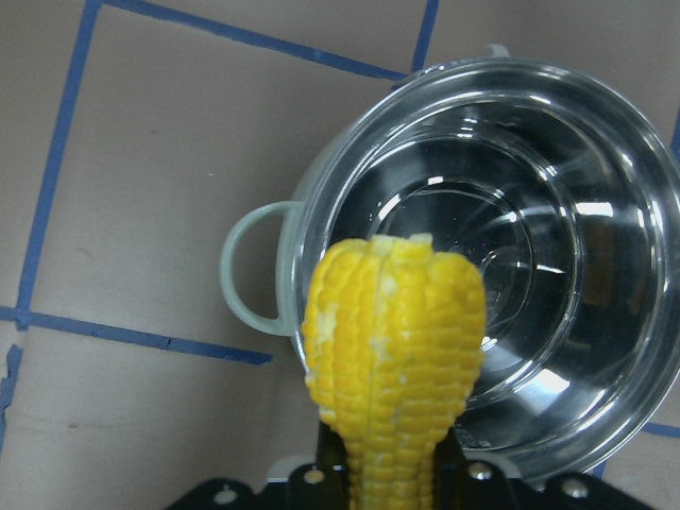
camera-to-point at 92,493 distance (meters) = 0.358
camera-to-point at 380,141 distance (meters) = 0.274
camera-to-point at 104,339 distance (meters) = 0.356
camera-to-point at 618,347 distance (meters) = 0.305
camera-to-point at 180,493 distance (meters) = 0.367
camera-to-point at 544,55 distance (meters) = 0.401
